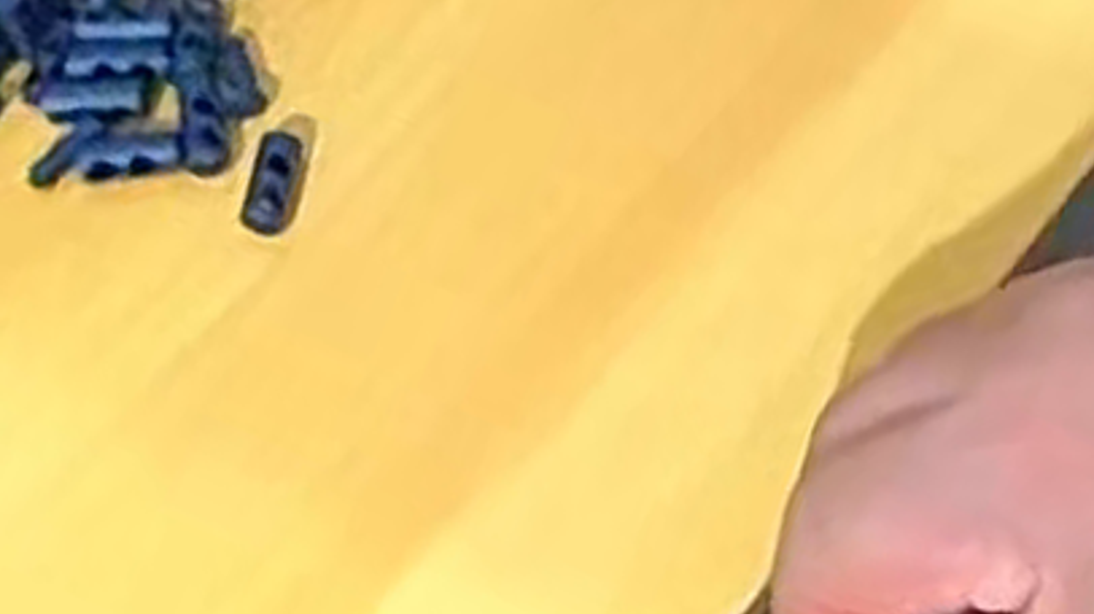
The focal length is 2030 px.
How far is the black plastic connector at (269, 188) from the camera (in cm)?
36.5
